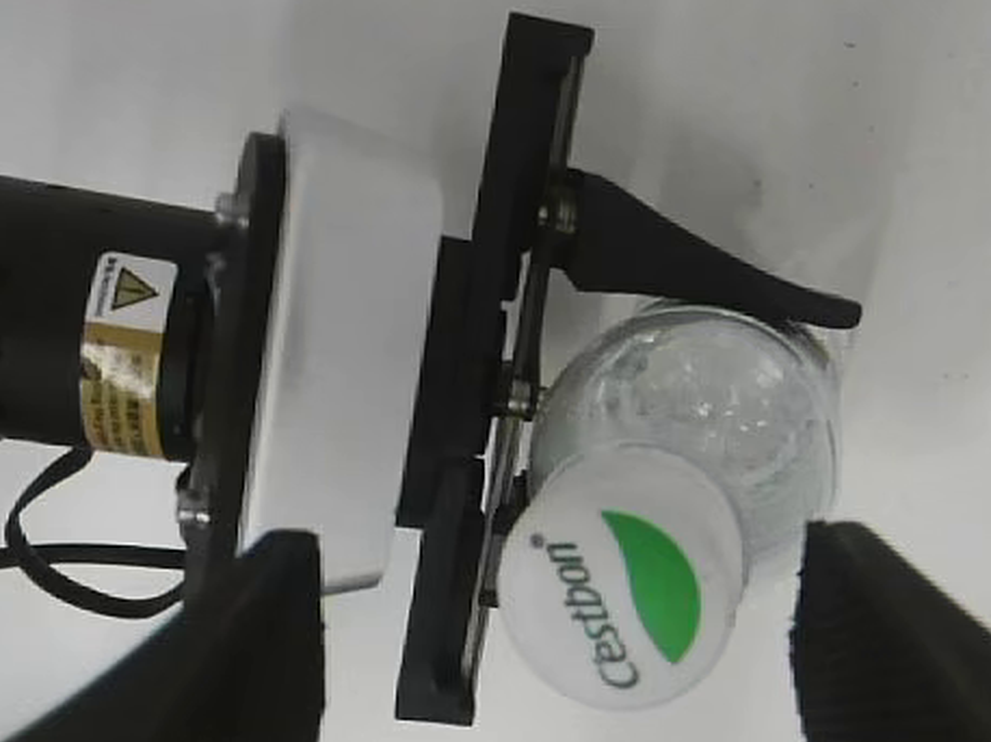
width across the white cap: 1.1 inches
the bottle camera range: 5.0 inches
